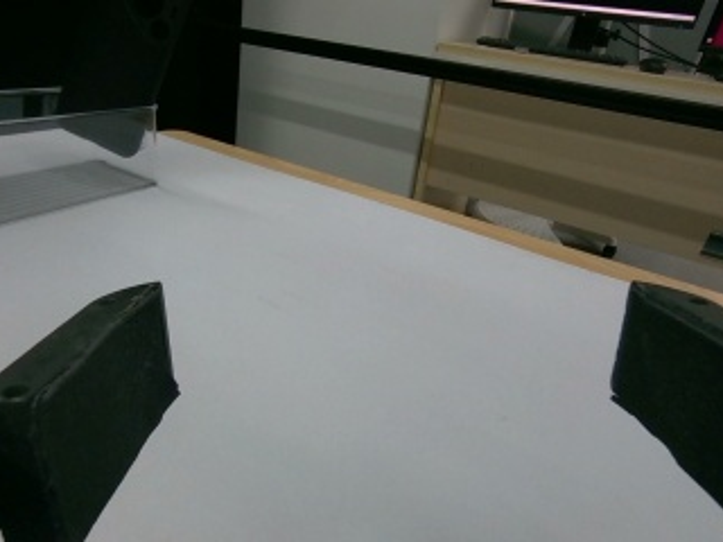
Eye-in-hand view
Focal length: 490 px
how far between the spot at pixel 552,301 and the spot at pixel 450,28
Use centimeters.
132.7 cm
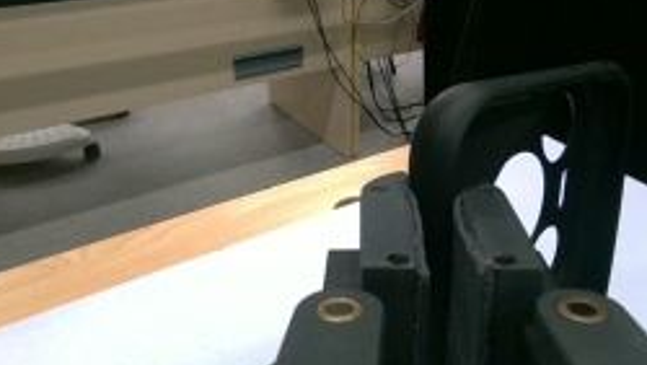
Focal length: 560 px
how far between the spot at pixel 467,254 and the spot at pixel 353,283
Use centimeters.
1.8 cm
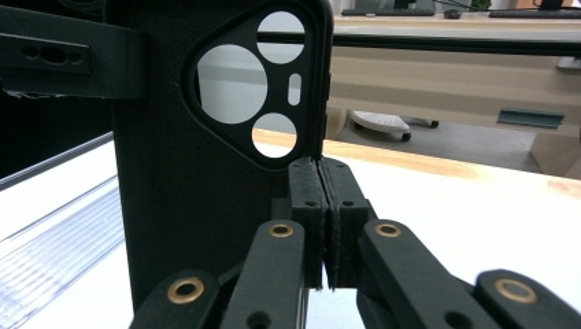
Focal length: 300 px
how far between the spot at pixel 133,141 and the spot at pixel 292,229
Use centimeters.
8.5 cm
